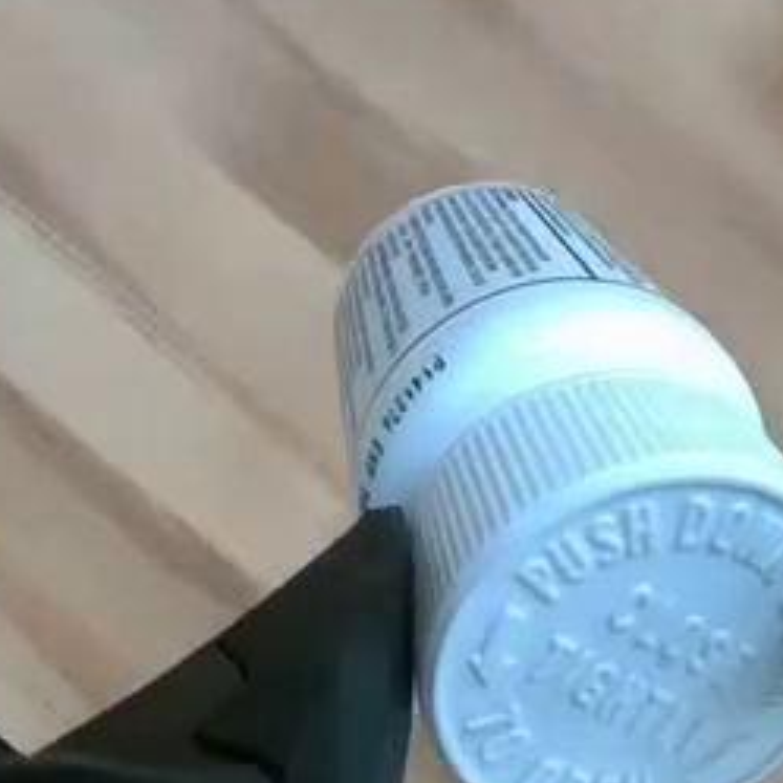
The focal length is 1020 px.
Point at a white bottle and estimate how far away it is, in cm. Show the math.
Pixel: (639, 592)
Edges: (416, 547), (768, 441)
Span in pixels = √((768 - 416)² + (547 - 441)²) = 368 px
Real span ≈ 3.4 cm
Distance = focal length · real span / span in pixels = 1020 · 3.4 / 368 = 9.4 cm
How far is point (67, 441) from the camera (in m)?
0.294
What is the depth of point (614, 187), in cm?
26.7
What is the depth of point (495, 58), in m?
0.265
